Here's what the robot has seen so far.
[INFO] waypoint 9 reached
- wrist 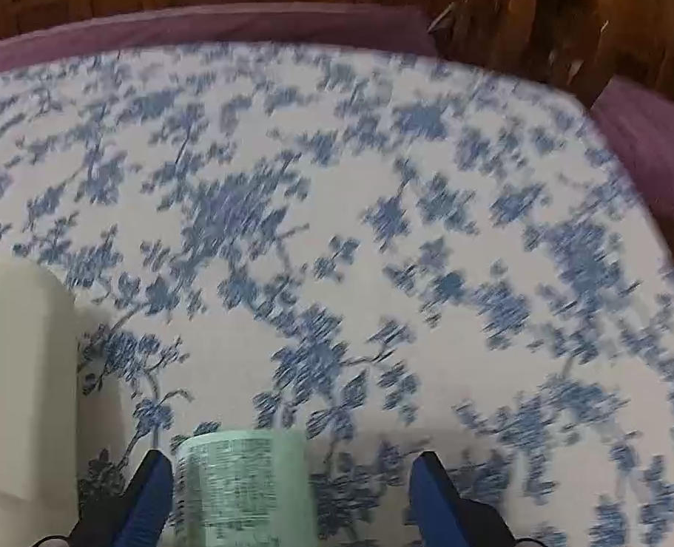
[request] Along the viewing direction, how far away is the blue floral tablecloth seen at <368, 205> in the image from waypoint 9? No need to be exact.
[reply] around 28 cm
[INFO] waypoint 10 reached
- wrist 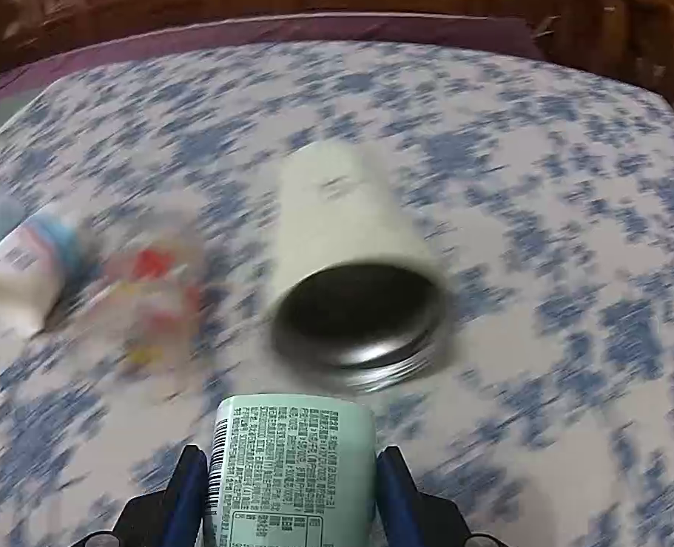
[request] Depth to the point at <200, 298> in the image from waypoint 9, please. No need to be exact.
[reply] around 22 cm
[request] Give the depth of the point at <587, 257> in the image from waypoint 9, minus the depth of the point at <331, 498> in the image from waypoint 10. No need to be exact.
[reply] 18 cm
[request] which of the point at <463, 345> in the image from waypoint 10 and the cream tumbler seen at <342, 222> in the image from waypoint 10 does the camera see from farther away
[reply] the point at <463, 345> in the image from waypoint 10
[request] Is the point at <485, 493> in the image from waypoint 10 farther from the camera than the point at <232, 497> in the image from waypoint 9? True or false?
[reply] true
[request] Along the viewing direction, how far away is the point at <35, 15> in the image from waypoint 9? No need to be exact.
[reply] around 92 cm
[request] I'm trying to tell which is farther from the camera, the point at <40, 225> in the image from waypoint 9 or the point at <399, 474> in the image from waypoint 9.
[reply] the point at <40, 225> in the image from waypoint 9
